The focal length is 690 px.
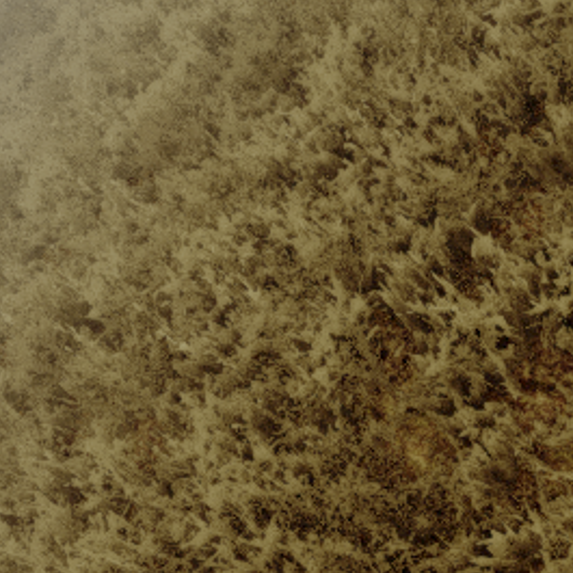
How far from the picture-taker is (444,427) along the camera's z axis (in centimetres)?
343

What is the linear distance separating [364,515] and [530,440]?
2.50ft

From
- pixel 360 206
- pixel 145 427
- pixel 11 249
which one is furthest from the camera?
pixel 11 249

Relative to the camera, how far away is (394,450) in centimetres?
367

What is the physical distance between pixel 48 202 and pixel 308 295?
11.9 ft

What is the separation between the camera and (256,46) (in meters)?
5.32

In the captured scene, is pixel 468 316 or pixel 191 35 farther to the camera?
pixel 191 35

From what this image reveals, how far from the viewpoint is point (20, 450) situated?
4.66 metres

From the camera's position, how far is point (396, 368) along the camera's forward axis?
3905 mm

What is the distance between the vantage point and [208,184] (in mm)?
4520

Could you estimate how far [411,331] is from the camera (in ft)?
13.0

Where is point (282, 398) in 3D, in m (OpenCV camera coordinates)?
(-0.06, 0.62, 4.02)

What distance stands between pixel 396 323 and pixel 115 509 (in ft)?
6.56

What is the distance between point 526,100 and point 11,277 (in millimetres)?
4518

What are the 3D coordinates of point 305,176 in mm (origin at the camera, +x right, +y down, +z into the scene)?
(88, -746, 4750)

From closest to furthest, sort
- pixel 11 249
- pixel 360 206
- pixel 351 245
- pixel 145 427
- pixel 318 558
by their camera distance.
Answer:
pixel 318 558 → pixel 351 245 → pixel 360 206 → pixel 145 427 → pixel 11 249

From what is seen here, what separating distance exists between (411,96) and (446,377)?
1.63 metres

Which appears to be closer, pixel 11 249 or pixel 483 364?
pixel 483 364

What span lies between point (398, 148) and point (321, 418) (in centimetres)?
157

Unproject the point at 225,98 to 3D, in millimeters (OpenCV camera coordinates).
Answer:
(-511, -1503, 5469)

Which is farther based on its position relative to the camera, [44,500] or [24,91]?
[24,91]

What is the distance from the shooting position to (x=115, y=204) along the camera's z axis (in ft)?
18.6

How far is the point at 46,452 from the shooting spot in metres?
4.46
